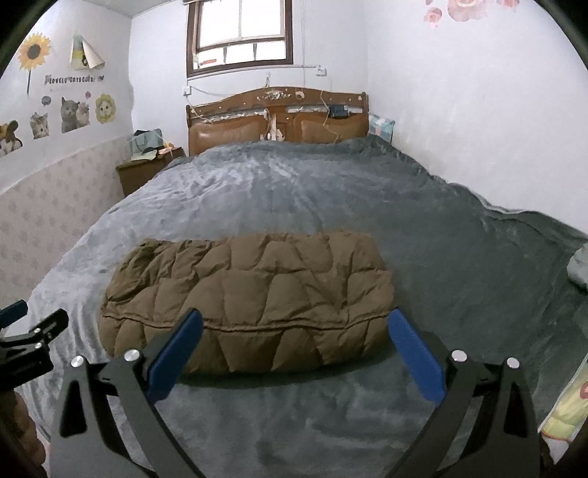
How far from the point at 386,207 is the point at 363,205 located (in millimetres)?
83

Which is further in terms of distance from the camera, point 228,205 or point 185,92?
point 185,92

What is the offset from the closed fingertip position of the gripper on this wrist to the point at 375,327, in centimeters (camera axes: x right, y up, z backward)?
(10.6, -7.7, -14.7)

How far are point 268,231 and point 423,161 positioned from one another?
118.4 centimetres

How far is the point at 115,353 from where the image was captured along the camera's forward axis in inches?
9.03

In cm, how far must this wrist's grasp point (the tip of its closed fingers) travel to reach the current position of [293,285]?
18.6

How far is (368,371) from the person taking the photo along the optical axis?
0.934 feet

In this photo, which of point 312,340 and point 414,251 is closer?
point 312,340

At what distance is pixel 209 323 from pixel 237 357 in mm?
57

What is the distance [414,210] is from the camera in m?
0.747

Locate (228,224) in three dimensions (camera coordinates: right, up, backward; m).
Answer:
(-0.213, 0.061, -0.690)

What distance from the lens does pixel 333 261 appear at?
36.4 cm

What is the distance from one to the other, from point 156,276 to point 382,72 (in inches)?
84.03

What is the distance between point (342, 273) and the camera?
0.345 meters

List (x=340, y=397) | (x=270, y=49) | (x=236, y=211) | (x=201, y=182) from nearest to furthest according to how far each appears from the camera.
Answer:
(x=340, y=397)
(x=236, y=211)
(x=201, y=182)
(x=270, y=49)

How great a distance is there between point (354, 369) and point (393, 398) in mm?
78

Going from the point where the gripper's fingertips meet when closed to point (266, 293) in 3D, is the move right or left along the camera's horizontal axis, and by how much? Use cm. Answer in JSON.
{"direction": "left", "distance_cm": 4.2}

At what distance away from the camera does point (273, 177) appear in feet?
3.696

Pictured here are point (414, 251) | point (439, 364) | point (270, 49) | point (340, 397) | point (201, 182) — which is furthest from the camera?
point (270, 49)

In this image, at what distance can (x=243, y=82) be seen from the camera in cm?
169.4

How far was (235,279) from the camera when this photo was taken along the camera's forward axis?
312mm

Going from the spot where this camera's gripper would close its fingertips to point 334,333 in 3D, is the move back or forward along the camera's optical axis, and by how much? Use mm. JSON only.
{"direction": "forward", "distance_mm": 145}

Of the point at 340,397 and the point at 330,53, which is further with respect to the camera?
the point at 330,53

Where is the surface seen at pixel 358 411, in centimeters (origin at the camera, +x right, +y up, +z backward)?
(8.2, -22.3, -23.1)

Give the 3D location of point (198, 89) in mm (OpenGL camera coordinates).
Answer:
(-947, 1484, -1670)

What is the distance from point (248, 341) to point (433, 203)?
2.850ft

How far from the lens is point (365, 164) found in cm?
129.8
